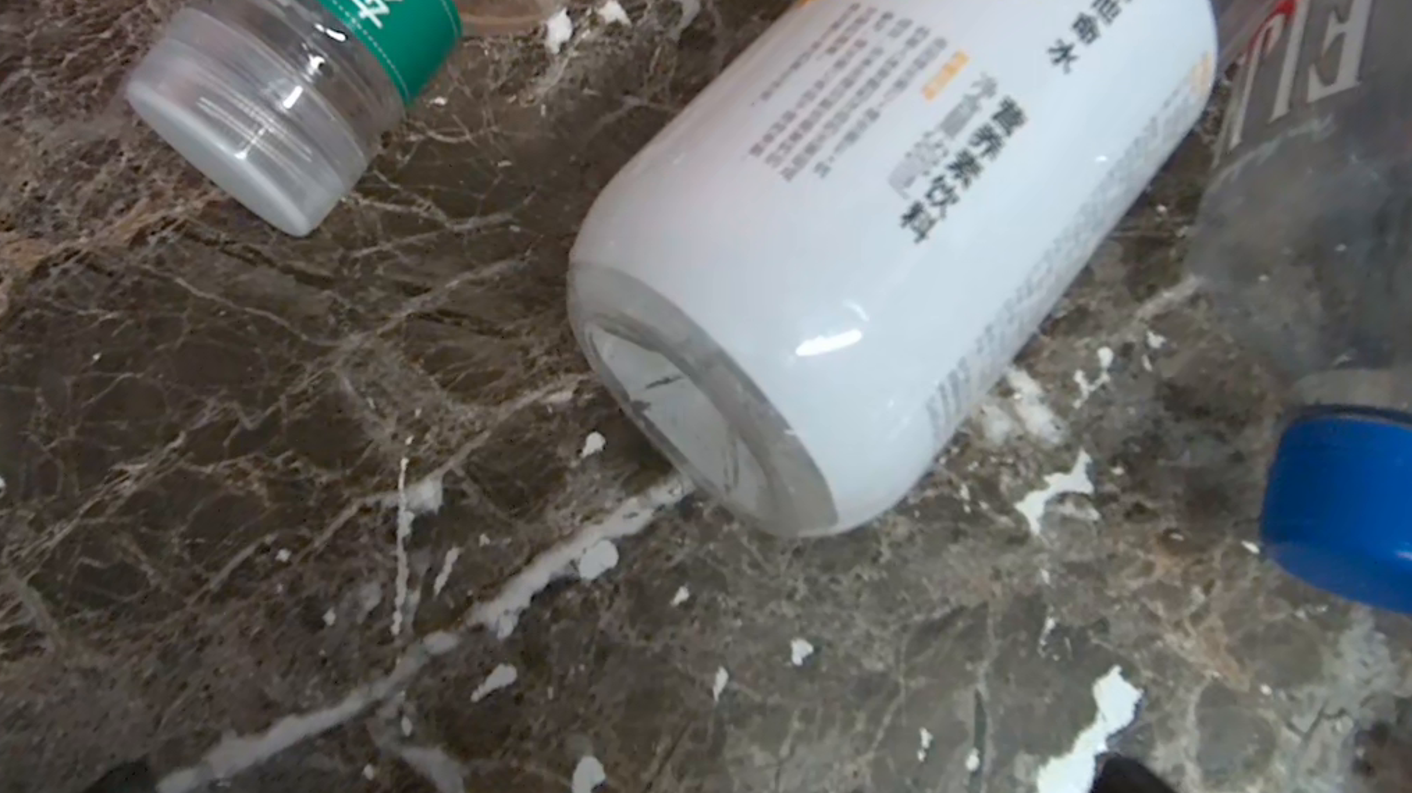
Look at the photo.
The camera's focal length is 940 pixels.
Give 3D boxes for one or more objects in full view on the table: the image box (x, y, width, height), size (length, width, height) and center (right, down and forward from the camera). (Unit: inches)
- clear bottle white cap: [125, 7, 245, 230]; [1.4, 0.8, 1.9]; [-3.2, -1.6, 6.5] in

